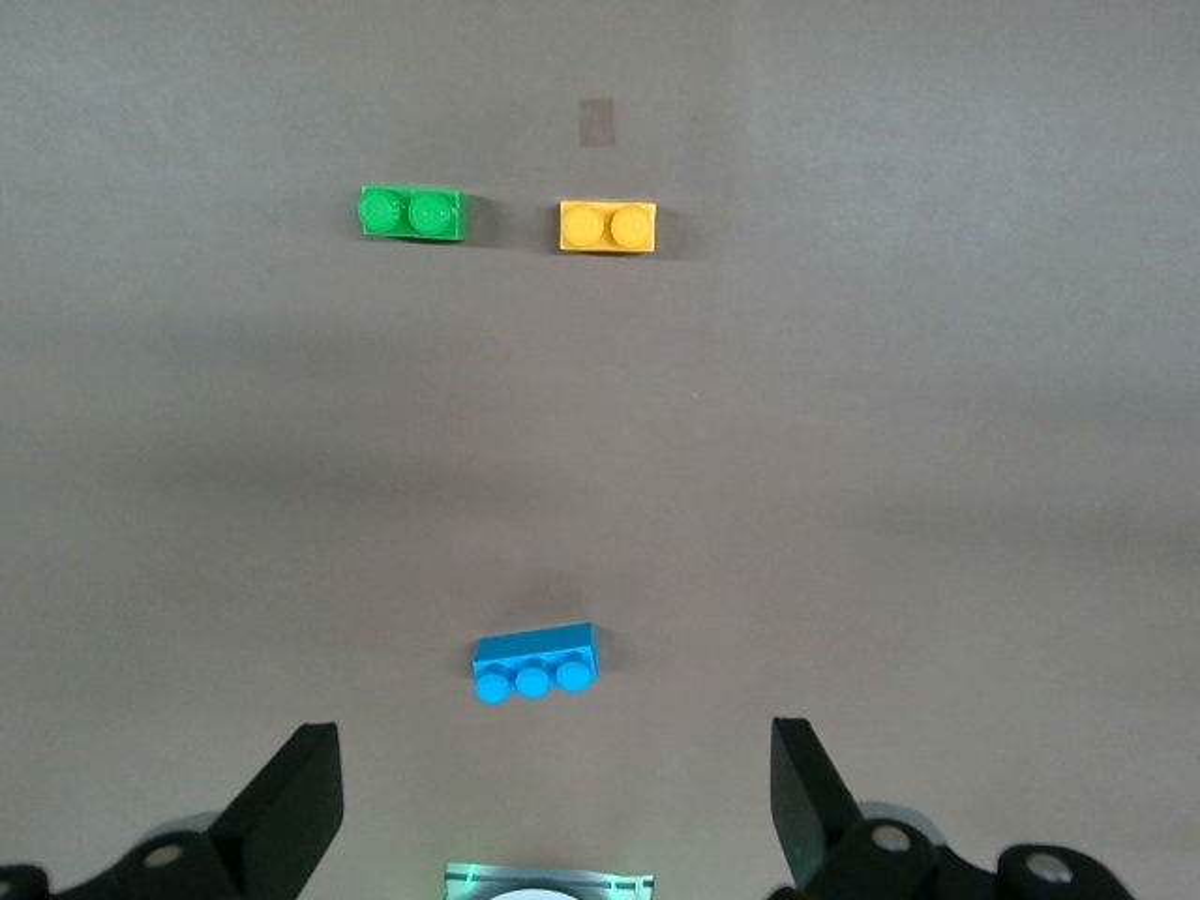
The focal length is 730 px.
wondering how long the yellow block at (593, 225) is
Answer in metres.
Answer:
About 0.059 metres, I think.
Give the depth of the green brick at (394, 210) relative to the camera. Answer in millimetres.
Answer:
About 464 millimetres.
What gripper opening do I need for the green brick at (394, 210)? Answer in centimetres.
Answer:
Around 3.3 centimetres across.
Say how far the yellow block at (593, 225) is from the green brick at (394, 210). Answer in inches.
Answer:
Estimated: 5.0 inches.
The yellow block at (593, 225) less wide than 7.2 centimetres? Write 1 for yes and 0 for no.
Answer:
1
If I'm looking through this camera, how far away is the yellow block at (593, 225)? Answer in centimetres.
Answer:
About 46.7 centimetres from the camera.
